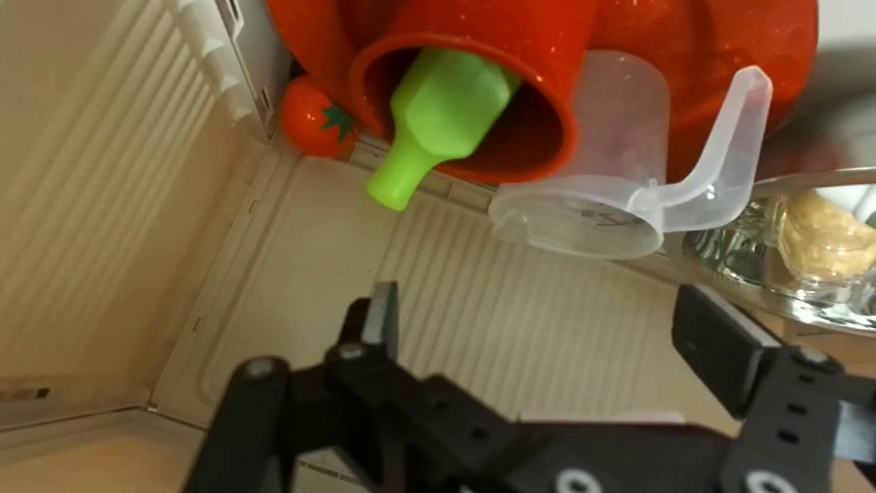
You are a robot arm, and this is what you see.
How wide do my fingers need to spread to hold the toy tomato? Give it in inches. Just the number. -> 2.3
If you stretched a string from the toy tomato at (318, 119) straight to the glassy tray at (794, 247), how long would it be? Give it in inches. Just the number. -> 11.1
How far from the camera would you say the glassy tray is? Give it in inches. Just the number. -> 9.2
